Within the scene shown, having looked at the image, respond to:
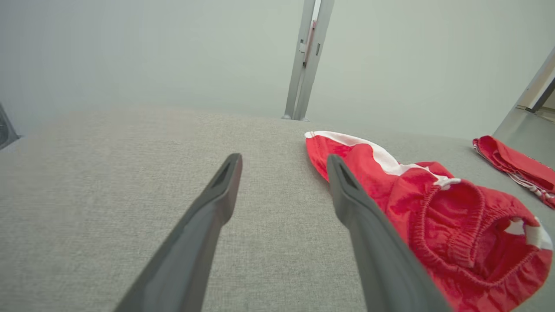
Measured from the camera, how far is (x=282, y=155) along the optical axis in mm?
337

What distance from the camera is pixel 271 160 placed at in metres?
0.323

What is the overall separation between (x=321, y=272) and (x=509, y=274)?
163 millimetres

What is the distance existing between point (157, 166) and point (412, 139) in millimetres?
522

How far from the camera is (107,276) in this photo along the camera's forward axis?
0.551 ft

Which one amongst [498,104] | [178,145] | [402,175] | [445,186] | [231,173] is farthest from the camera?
[498,104]

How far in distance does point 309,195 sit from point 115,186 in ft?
0.763

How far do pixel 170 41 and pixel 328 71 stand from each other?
20.10 inches

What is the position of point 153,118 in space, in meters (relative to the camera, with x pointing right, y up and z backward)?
(-0.228, 0.054, -0.384)

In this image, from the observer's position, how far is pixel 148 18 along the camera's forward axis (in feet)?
1.949

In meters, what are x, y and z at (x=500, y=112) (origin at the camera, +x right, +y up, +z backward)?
(0.991, 0.160, -0.898)

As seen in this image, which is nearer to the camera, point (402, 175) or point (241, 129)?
point (402, 175)

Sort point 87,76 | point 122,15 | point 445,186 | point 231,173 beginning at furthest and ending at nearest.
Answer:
point 87,76
point 122,15
point 445,186
point 231,173

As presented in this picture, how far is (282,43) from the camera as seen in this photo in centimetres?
67.0

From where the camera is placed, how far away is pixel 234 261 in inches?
7.66

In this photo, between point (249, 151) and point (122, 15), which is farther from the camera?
point (122, 15)

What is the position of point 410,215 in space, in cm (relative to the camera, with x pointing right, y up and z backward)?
(14.0, -7.1, -22.0)

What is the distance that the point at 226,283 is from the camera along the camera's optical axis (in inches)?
7.06

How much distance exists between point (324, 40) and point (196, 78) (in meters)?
0.433

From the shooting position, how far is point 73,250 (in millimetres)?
178

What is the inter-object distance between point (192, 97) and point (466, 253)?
0.776 m

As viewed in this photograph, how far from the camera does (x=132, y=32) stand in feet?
1.996
